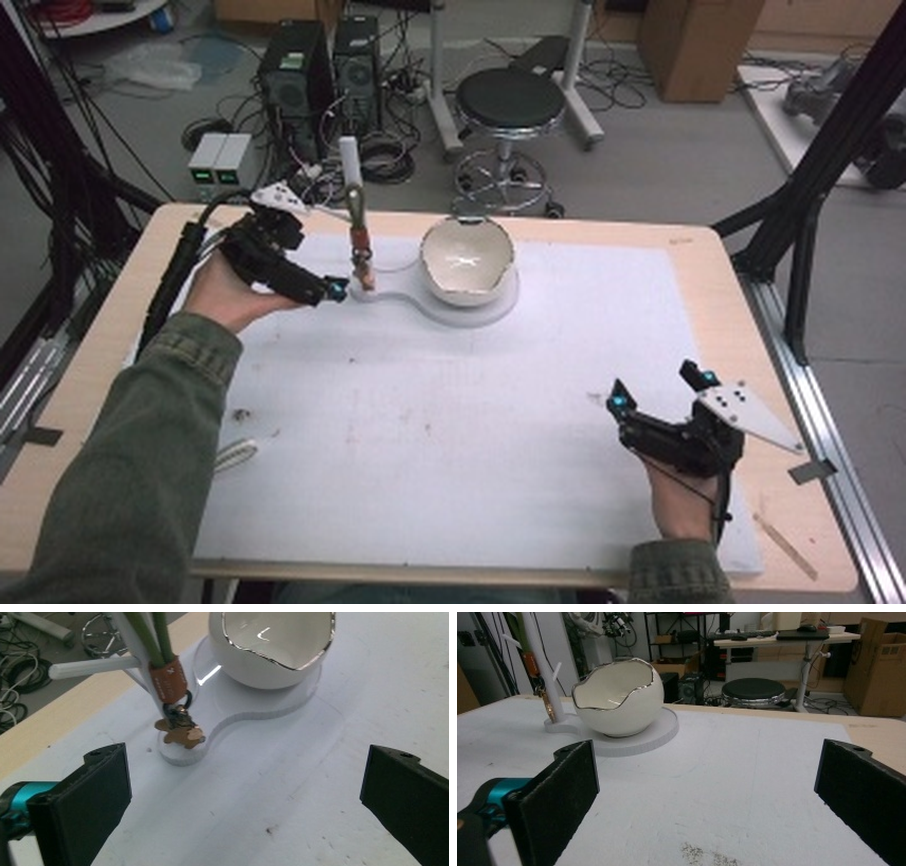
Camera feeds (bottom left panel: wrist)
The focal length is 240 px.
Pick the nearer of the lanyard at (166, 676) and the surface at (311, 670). lanyard at (166, 676)
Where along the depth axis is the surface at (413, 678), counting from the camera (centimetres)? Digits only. 31.5
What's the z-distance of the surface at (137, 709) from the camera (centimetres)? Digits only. 30.5
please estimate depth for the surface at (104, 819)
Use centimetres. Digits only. 7.2
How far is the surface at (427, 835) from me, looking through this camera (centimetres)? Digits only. 7.0
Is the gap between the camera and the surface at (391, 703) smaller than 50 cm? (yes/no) yes
